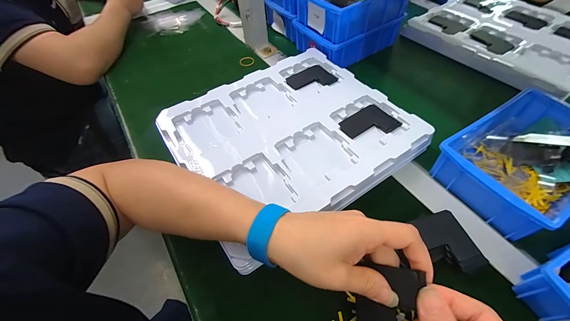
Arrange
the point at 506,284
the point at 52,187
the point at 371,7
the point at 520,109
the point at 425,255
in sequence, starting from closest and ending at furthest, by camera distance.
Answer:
the point at 425,255 < the point at 52,187 < the point at 506,284 < the point at 520,109 < the point at 371,7

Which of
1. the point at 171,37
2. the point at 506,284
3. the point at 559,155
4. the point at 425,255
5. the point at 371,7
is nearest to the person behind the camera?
the point at 425,255

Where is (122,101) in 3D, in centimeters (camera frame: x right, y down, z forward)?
(-30.7, -11.2, 49.2)

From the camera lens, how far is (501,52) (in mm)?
516

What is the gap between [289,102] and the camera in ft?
1.412

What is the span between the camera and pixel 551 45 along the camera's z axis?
0.513m

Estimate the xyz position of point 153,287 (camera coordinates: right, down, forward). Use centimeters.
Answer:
(-47.3, 46.0, 93.8)

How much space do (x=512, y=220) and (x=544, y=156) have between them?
11.4 centimetres

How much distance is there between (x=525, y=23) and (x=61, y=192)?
87.2 centimetres

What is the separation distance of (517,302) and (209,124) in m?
0.437

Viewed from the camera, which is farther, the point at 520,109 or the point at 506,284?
the point at 520,109

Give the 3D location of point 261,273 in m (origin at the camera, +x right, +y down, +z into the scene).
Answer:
(-0.027, 0.130, 0.299)

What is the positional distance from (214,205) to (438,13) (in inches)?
26.83

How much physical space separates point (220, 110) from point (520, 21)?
68.7 centimetres

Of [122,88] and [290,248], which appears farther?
[122,88]

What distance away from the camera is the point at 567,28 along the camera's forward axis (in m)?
0.552

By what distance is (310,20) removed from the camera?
49.7 centimetres

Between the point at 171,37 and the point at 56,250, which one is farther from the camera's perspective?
the point at 171,37

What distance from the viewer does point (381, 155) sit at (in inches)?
13.66

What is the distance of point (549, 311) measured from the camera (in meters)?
0.245

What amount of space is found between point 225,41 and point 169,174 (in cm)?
44.7

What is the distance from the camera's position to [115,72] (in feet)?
1.762

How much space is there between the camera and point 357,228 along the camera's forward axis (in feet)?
0.662
